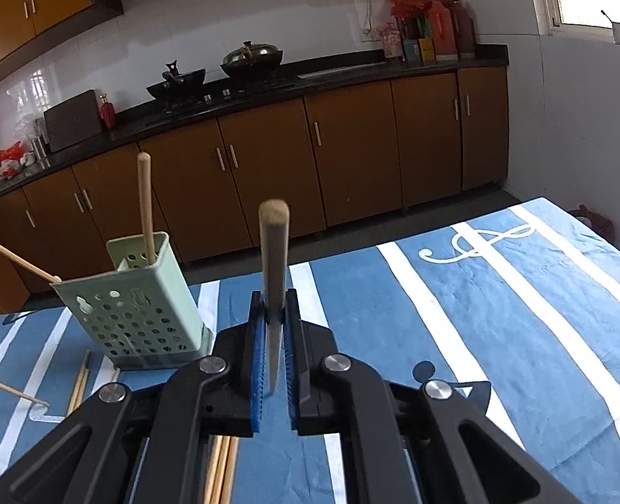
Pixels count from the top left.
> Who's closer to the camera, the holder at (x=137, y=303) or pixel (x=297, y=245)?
The holder at (x=137, y=303).
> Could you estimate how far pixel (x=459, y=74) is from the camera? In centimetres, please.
Approximately 127 cm.
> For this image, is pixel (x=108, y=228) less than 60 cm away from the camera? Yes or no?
No.
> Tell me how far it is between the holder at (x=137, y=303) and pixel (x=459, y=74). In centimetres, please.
Approximately 160 cm.
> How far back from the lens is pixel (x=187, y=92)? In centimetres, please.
Approximately 131 cm.
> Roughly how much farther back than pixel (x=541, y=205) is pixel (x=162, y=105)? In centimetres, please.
Approximately 111 cm.
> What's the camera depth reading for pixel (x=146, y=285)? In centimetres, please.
Approximately 26 cm.
